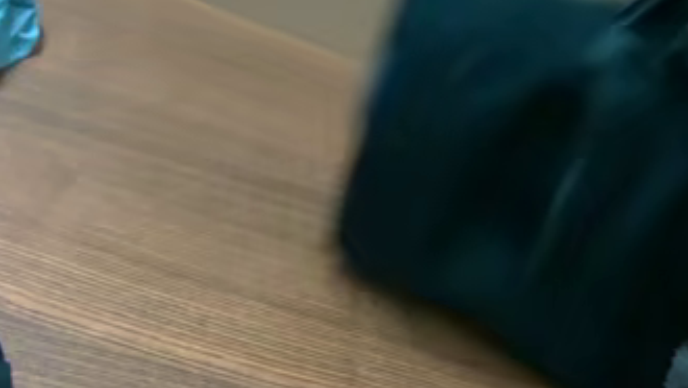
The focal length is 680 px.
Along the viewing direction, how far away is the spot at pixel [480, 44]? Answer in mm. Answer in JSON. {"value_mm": 295}
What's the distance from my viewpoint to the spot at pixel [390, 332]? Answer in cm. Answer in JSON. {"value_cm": 36.0}
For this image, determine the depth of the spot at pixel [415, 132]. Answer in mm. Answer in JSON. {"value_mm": 312}
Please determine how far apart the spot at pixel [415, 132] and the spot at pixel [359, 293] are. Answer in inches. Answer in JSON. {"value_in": 4.1}
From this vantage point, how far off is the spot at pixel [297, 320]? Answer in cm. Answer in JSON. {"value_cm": 34.1}
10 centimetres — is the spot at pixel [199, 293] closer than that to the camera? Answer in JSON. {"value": false}
